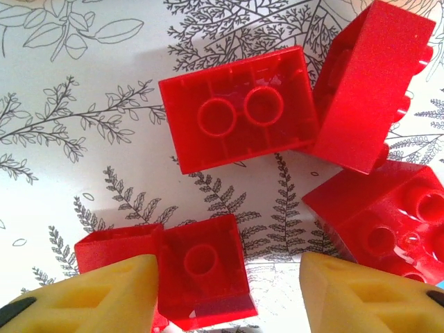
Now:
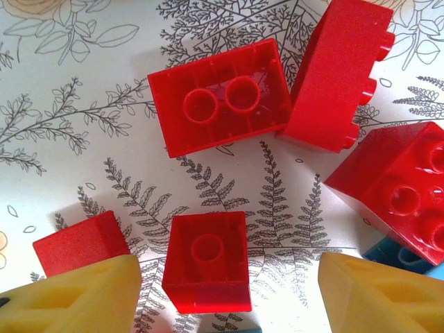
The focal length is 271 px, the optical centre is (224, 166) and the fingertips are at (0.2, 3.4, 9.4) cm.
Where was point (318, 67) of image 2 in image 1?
[350, 81]
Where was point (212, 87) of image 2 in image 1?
[230, 96]
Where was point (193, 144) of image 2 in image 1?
[208, 160]
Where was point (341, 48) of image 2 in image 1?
[377, 62]
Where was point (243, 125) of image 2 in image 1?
[261, 139]
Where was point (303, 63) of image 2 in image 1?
[328, 73]
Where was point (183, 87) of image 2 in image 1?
[197, 96]
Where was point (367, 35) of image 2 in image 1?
[405, 48]
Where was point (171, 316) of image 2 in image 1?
[175, 331]
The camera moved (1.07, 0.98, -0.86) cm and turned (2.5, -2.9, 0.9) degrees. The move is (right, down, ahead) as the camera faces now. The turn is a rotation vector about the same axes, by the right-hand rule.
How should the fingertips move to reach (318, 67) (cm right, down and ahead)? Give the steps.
In image 1: (350, 81)
Lens distortion: small
Without the rotation = (350, 81) rotated by (-2.5, 2.9, -0.9) degrees = (364, 90)
Parallax in x = 364 - 318 = 46 px
Pixels from centre = 364 - 224 = 140 px
Depth = (focal length · move right - pixels from centre · move ahead) / parallax = (271 · 1.07 - 140 · (-0.86)) / 46 = (289.97 - (-120.4)) / 46 = 410.37 / 46 = 8.9 cm
Right of the camera = (x - centre x) · depth / focal length = (318 - 224) · 8.9 / 271 = 3.1 cm
Down from the camera = (y - centre y) · depth / focal length = (67 - 166) · 8.9 / 271 = -3.3 cm
From the fingertips = (right, down, depth) - fingertips = (3.1, -3.3, 8.9) - (0.2, 3.4, 9.4) = (2.9, -6.7, -0.5) cm
Would the fingertips close on that exact spot? no
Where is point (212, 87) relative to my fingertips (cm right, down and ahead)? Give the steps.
In image 1: (230, 96)
Lens distortion: small
Without the rotation = (230, 96) rotated by (-2.5, 2.9, -0.9) degrees = (243, 108)
Parallax in x = 243 - 212 = 31 px
Pixels from centre = 243 - 224 = 19 px
Depth = (focal length · move right - pixels from centre · move ahead) / parallax = (271 · 1.07 - 19 · (-0.86)) / 31 = (289.97 - (-16.34)) / 31 = 306.31 / 31 = 9.9 cm
Right of the camera = (x - centre x) · depth / focal length = (212 - 224) · 9.9 / 271 = -0.4 cm
Down from the camera = (y - centre y) · depth / focal length = (87 - 166) · 9.9 / 271 = -2.9 cm
From the fingertips = (right, down, depth) - fingertips = (-0.4, -2.9, 9.9) - (0.2, 3.4, 9.4) = (-0.6, -6.3, 0.5) cm
Would the fingertips close on that exact spot? no
